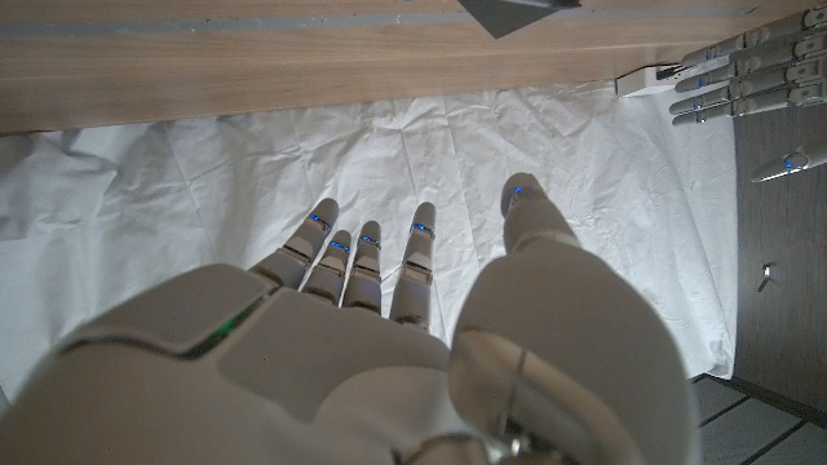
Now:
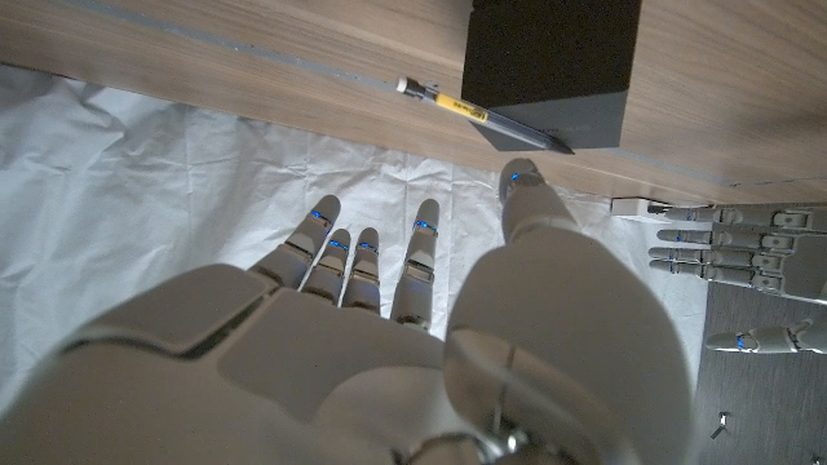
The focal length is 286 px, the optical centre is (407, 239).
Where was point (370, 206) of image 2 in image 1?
[372, 165]
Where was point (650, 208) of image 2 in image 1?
[659, 74]
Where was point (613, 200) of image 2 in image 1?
[617, 81]
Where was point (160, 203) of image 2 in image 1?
[174, 227]
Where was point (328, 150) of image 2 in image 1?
[315, 122]
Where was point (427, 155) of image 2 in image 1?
[414, 95]
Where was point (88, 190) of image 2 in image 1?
[105, 235]
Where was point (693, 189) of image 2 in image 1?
[703, 34]
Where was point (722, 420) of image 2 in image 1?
[767, 272]
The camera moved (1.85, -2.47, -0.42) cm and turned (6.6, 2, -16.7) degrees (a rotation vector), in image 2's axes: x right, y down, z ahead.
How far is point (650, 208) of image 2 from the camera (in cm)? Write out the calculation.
In image 1: (659, 74)
Lens distortion: small, but non-square pixels can throw off triangulation
Estimated depth: about 73.3 cm
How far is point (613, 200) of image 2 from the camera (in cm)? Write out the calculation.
In image 1: (617, 81)
Lens distortion: small, but non-square pixels can throw off triangulation
Estimated depth: about 78.5 cm
